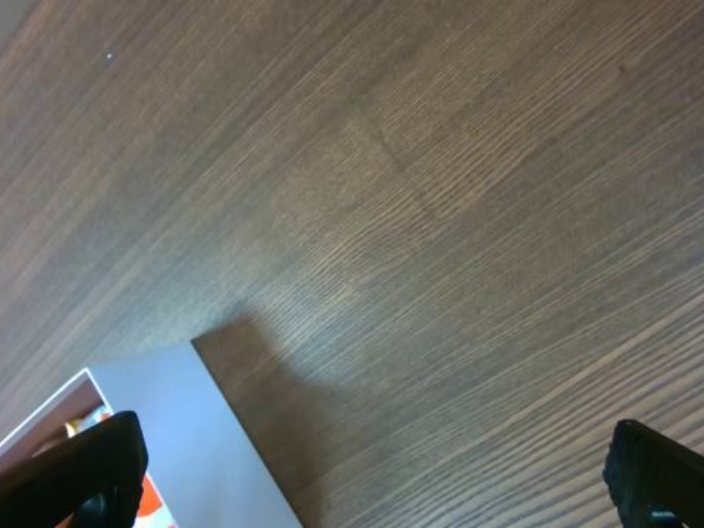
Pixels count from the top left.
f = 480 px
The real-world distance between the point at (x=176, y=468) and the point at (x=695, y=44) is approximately 38.8 centimetres.
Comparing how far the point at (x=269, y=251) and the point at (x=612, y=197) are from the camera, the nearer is the point at (x=612, y=197).
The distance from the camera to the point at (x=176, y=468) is 29.5 centimetres.
